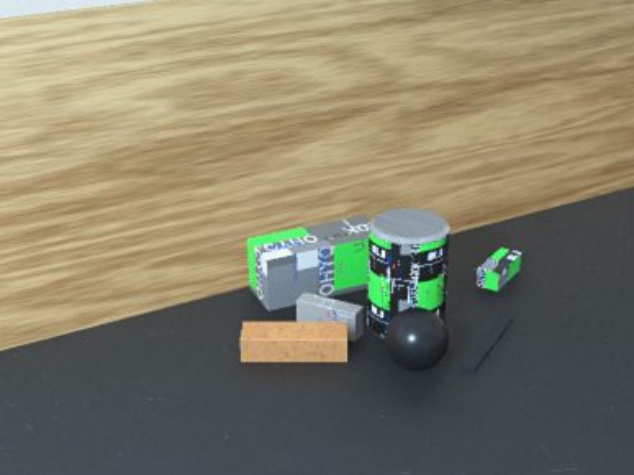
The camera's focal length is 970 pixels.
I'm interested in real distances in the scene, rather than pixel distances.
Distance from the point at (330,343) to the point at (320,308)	2.1 inches
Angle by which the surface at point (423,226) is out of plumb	90 deg
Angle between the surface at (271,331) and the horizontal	1 deg
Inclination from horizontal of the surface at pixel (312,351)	90 deg
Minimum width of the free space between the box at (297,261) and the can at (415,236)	1.8 inches
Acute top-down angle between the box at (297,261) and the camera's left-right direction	24 deg
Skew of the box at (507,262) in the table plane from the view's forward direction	34 deg
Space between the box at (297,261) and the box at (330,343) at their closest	2.4 inches
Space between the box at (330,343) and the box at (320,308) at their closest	0.2 inches
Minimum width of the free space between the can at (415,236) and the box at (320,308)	0.3 inches
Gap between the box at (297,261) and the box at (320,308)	1.1 inches
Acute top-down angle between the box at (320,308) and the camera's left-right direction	28 deg
